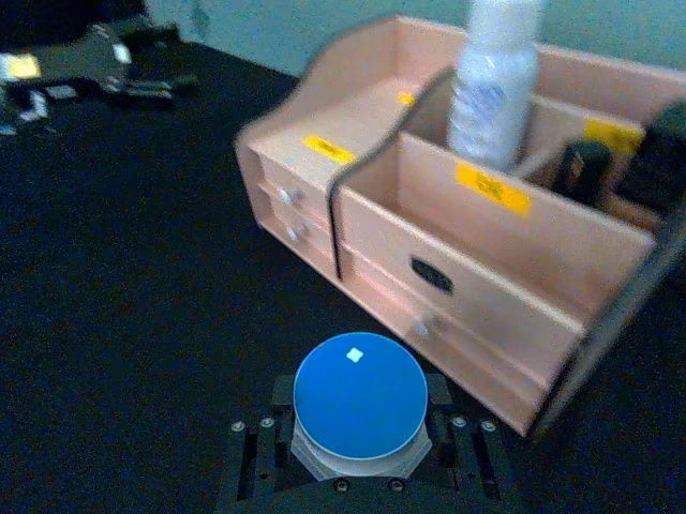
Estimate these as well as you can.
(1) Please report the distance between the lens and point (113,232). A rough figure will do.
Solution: roughly 0.40 m
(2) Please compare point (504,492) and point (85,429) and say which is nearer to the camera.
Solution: point (504,492)
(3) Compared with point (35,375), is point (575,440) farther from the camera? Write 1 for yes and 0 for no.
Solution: 0
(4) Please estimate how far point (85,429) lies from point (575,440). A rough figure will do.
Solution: roughly 0.29 m
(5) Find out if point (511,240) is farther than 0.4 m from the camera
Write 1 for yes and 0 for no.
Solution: 0
